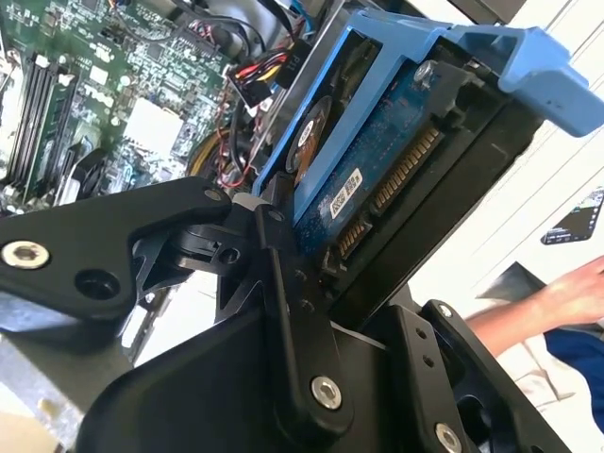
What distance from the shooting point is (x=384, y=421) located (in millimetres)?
75

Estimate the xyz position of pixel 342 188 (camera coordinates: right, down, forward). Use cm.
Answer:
(1.3, -1.1, 11.6)

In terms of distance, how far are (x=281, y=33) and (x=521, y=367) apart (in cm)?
64.2

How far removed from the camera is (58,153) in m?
0.364

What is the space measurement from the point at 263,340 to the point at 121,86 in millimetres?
341

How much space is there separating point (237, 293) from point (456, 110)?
2.86 inches

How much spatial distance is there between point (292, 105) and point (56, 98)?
9.43 inches

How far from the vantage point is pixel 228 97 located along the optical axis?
0.345 meters

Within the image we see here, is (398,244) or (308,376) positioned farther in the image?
(398,244)

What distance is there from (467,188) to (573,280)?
0.650m

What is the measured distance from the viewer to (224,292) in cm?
10.9

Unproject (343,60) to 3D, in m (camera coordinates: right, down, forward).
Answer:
(0.018, -0.071, 0.160)

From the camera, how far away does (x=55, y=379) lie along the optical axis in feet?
0.194

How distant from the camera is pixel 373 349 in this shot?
9.3 cm

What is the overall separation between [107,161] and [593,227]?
659 millimetres

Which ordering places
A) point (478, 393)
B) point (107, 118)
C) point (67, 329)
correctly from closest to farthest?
point (67, 329) < point (478, 393) < point (107, 118)

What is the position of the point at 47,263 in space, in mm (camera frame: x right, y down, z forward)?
(-44, 7, 65)

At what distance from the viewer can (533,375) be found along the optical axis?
2.027 ft

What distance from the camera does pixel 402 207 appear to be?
96mm

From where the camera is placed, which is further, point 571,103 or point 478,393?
point 478,393

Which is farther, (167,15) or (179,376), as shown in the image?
(167,15)

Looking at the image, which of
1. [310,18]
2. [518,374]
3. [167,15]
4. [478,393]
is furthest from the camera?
[518,374]

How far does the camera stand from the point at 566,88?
2.91 inches
